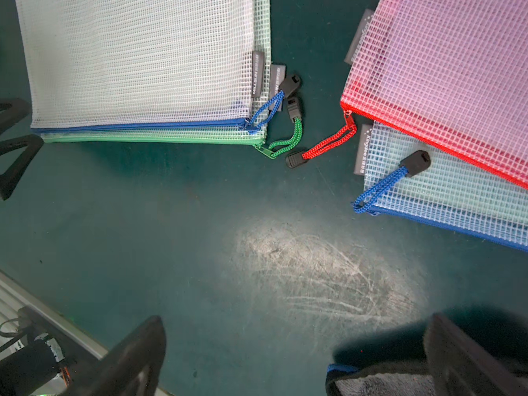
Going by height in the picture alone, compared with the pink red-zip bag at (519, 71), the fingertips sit lower.
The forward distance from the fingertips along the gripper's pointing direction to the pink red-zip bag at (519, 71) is 11.1 cm.
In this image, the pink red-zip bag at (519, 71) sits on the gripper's right.
